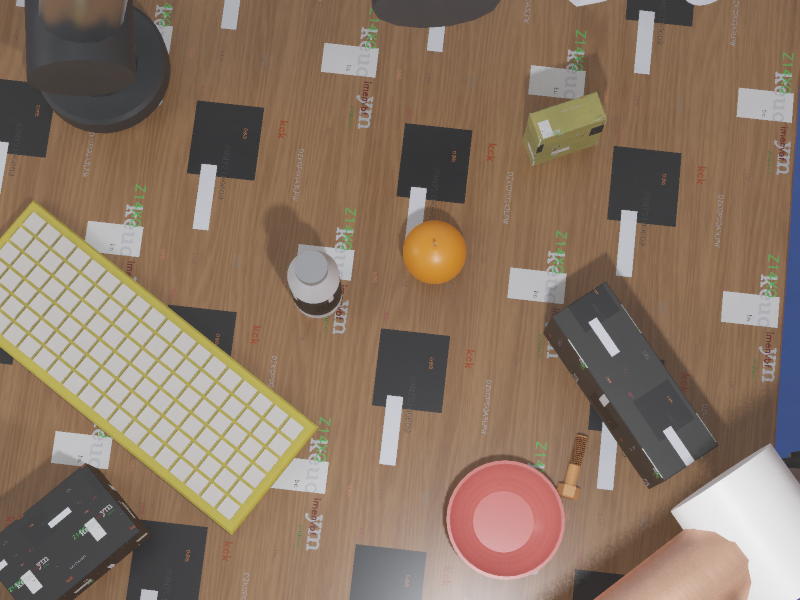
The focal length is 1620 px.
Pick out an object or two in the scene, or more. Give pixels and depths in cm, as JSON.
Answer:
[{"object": "bowl", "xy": [505, 520], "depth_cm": 153.3}, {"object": "keyboard", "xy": [142, 371], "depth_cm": 154.6}]

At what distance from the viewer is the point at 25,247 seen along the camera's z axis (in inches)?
61.89

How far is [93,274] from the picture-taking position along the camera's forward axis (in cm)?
156.4

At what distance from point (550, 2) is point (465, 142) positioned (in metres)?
0.171

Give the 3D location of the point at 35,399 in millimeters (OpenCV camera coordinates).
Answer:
(-351, 96, 1558)

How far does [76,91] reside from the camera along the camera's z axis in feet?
4.953

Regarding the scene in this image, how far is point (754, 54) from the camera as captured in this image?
1625mm

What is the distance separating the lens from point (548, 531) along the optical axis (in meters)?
1.518

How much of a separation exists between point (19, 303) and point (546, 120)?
533 mm

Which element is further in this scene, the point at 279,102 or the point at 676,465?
the point at 279,102

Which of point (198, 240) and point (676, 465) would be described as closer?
point (676, 465)

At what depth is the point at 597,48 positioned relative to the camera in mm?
1626

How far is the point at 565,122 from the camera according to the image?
152.0 centimetres

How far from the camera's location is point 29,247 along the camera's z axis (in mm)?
1569

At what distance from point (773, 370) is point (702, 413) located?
82 millimetres

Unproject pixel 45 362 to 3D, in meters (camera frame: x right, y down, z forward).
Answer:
(-0.339, 0.060, 1.548)

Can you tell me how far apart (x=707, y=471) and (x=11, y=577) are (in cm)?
65.5

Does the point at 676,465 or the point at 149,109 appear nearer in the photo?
the point at 676,465
